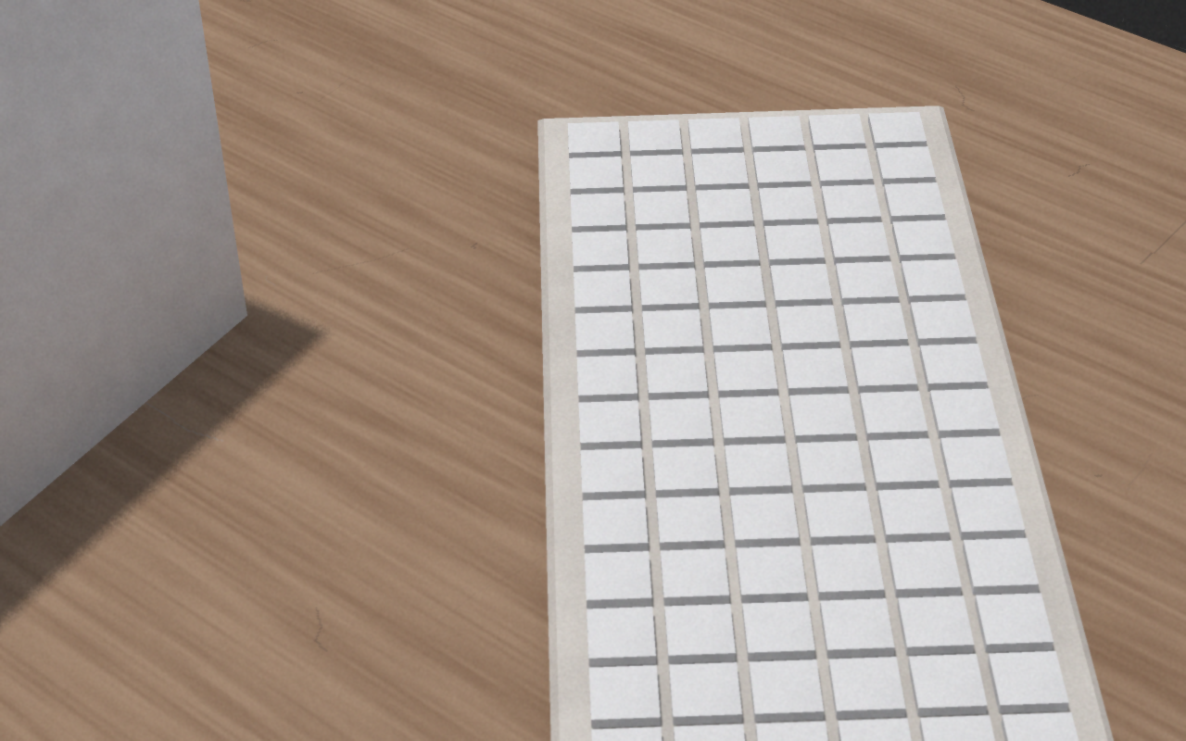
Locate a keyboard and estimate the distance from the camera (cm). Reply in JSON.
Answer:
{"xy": [789, 443], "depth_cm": 58.9}

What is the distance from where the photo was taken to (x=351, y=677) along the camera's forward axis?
0.55 meters

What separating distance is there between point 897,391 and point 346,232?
0.19 metres

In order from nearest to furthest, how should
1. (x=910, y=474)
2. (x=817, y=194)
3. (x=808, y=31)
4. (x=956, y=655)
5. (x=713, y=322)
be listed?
1. (x=956, y=655)
2. (x=910, y=474)
3. (x=713, y=322)
4. (x=817, y=194)
5. (x=808, y=31)

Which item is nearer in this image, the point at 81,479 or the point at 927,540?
the point at 927,540

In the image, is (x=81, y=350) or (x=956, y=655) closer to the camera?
(x=956, y=655)

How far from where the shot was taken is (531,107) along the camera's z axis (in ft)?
2.42

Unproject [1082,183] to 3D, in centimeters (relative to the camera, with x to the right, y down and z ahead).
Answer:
(15.4, -5.9, 69.9)

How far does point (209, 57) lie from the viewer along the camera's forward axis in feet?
2.50

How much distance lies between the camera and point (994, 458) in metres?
0.58

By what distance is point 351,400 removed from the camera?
0.63 meters

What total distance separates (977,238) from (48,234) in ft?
0.88

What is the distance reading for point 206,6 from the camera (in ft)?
2.59

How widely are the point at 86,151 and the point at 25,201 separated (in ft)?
0.07

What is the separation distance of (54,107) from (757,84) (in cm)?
27.2

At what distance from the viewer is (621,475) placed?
0.58 meters

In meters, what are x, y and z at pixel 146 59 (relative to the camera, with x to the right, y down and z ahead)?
(-0.116, -0.081, 0.576)

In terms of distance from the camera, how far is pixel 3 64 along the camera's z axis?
53.1cm
